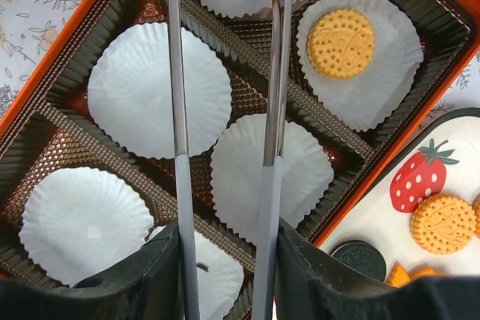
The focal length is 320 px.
Q1. Which side of the gripper, left or right, faces away from the round cookie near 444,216 in the camera image?
A1. left

Q2. If the photo were mistakenly rotated 180 degrees and then flipped left-to-right, which side of centre would the strawberry-print tray near 468,156 be on, right or left?
A2. right

